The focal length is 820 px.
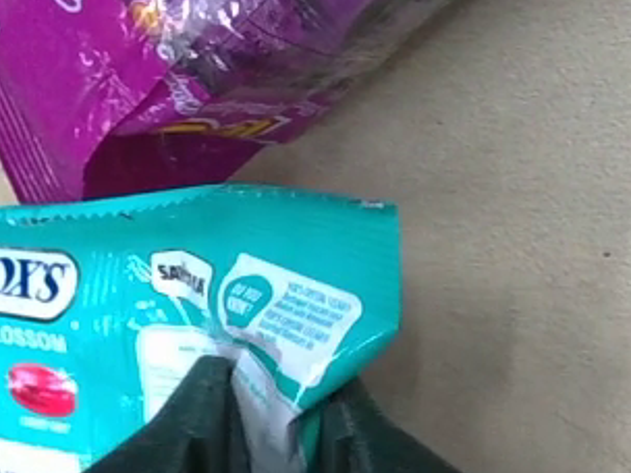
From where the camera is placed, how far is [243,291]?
0.445 ft

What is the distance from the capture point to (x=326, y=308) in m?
0.129

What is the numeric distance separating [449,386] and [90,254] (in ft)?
0.244

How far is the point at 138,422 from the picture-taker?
6.04 inches

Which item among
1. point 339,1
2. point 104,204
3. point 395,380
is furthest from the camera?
point 395,380

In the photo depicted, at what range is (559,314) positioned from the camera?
15.0 centimetres

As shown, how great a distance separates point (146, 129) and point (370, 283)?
0.044m

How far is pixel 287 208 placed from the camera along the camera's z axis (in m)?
0.134

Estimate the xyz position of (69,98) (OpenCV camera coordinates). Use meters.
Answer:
(-0.041, -0.023, 0.135)

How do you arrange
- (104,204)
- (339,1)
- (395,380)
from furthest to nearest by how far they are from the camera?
(395,380), (104,204), (339,1)

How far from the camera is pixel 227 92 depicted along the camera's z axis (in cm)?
13.0

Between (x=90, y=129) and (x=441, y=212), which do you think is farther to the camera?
(x=441, y=212)

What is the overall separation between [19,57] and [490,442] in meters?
0.112

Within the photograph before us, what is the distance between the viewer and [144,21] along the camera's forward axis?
0.408 feet

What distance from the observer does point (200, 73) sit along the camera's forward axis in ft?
0.411

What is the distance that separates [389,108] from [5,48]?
0.241ft

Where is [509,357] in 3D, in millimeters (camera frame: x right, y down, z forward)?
(37, 23, 155)

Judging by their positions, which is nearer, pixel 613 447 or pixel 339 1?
pixel 339 1

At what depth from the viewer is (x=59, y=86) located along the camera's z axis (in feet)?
0.447

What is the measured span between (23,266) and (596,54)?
0.115 metres

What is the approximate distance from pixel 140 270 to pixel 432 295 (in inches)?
2.26

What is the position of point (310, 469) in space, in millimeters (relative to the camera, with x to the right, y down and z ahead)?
(-1, 38, 132)

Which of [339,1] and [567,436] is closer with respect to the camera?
[339,1]
